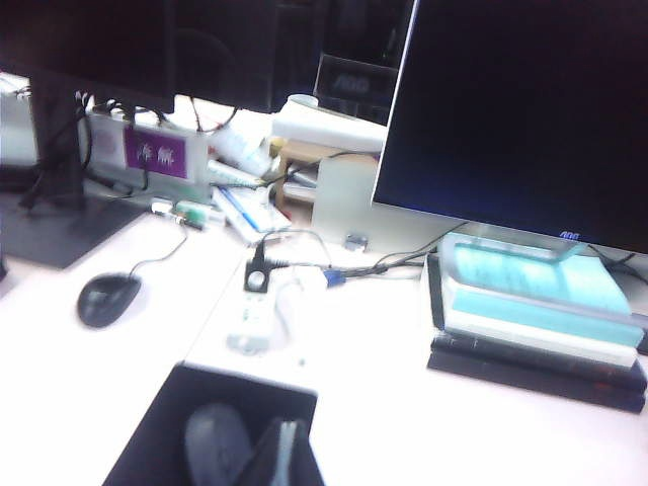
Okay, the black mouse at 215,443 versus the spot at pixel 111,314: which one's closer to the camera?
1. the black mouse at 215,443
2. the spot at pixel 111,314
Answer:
1
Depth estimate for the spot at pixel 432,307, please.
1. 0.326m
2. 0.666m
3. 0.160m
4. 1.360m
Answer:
2
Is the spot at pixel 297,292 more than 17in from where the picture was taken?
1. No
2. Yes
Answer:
2
